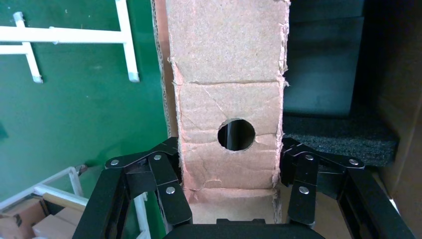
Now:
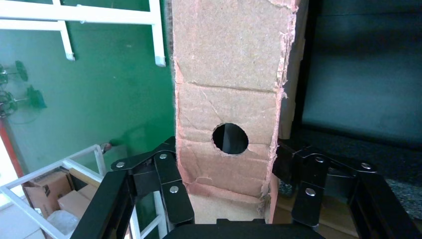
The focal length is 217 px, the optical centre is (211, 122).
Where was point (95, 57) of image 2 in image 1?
[65, 78]
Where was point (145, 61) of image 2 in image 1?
[117, 79]
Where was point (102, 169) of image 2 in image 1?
[79, 191]
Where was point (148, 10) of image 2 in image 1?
[119, 30]
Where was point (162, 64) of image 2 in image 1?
[136, 79]
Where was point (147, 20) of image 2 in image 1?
[118, 39]
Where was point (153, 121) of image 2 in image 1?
[129, 137]
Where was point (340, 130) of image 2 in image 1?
[289, 111]
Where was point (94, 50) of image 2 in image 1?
[64, 71]
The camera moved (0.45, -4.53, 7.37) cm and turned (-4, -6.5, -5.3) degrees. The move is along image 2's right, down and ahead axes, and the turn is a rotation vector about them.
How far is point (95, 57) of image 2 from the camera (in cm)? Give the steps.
Match in image 1: (65, 78)
Lens distortion: small
Without the rotation = (65, 78) rotated by (4, 6.5, 5.3) degrees = (101, 54)
Parallax in x = 101 - 95 = 6 px, too small to triangulate
Depth by eye: about 154.2 cm
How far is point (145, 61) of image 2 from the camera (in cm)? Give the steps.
Match in image 1: (117, 79)
Lens distortion: small
Without the rotation = (117, 79) rotated by (4, 6.5, 5.3) degrees = (148, 58)
Parallax in x = 148 - 145 = 3 px, too small to triangulate
Depth by eye: about 130.9 cm
